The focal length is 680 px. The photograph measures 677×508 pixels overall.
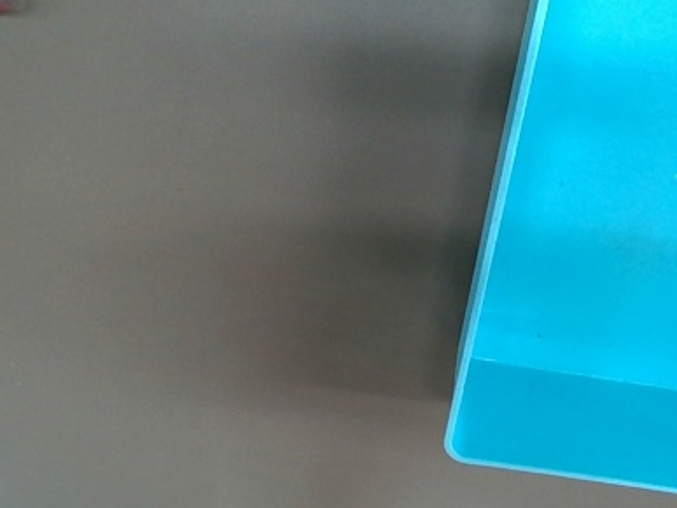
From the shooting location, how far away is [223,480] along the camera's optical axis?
0.555 metres

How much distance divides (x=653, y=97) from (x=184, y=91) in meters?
0.281

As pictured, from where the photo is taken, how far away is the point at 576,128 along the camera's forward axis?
1.328 ft

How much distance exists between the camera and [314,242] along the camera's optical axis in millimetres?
457

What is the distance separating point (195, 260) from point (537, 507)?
1.082ft

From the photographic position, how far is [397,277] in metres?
0.459

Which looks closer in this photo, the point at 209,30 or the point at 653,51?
the point at 653,51

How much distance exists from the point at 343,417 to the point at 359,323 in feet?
0.277

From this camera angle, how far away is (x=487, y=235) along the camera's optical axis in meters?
0.355

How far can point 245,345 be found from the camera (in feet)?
1.631

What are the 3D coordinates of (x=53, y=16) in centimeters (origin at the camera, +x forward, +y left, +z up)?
(42.1, 17.0, 14.1)

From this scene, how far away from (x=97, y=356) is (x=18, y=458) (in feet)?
0.454

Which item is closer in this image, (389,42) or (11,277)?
(389,42)

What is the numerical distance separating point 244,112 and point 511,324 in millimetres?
227

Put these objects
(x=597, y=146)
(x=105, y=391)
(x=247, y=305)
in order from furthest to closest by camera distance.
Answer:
(x=105, y=391), (x=247, y=305), (x=597, y=146)

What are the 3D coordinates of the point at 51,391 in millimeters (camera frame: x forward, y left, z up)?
(539, 225, -109)

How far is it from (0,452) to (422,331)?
0.374 meters

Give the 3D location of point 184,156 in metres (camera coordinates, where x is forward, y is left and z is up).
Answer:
(0.445, 0.098, 0.062)

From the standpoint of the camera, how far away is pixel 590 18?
1.246 feet

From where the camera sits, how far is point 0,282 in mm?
503

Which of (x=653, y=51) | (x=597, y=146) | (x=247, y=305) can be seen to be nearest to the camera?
(x=653, y=51)

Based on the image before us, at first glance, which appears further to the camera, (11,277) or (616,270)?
(11,277)

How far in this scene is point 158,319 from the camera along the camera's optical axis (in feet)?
1.633
